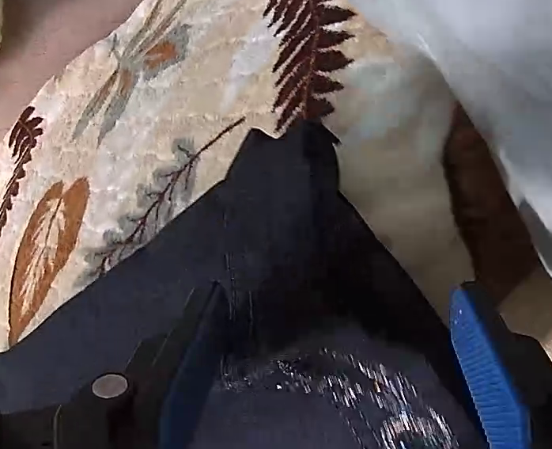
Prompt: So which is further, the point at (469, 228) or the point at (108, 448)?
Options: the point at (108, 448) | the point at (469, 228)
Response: the point at (469, 228)

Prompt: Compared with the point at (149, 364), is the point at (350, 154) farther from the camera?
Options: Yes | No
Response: Yes

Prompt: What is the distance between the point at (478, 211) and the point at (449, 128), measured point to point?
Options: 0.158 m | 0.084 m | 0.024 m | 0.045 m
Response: 0.045 m

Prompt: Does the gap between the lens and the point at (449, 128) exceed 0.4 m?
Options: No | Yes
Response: No

